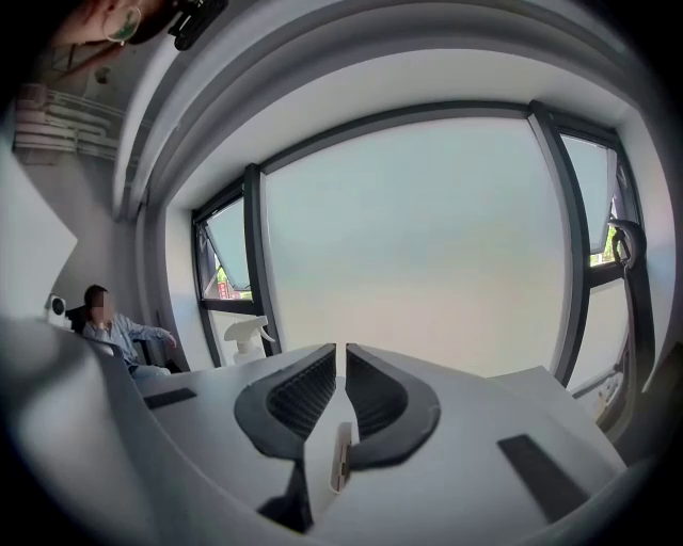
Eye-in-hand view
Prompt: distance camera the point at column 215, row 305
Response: 112.1 cm

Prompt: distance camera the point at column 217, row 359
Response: 122.7 cm

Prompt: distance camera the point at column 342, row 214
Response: 75.4 cm

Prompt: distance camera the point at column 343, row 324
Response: 79.1 cm

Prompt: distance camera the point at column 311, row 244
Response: 82.6 cm

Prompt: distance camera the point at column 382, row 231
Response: 69.3 cm

